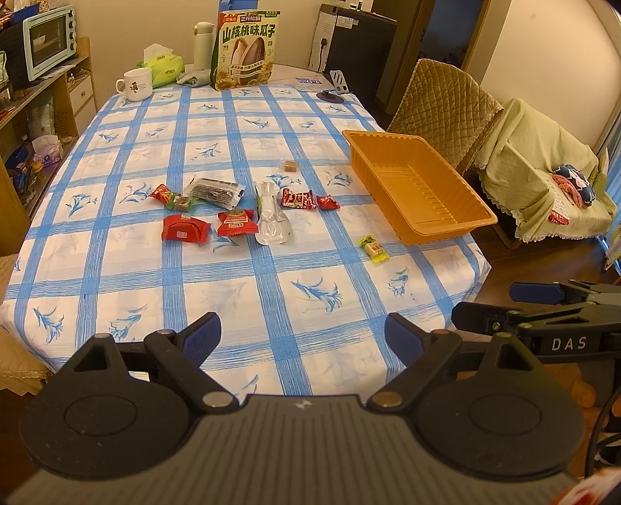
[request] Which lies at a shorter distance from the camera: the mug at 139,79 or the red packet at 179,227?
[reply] The red packet
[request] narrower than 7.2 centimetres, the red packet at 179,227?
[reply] Yep
